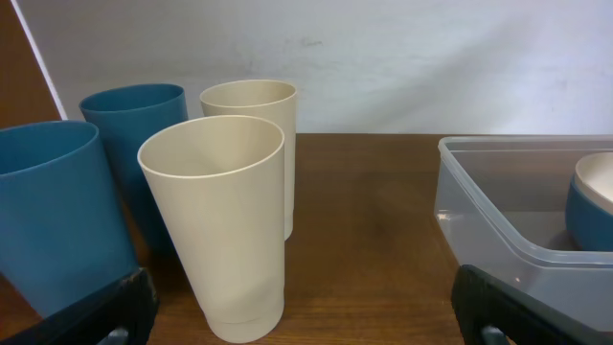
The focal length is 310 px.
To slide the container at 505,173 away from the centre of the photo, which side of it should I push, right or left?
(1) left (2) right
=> (1)
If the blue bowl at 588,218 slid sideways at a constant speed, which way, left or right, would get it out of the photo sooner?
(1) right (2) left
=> (1)
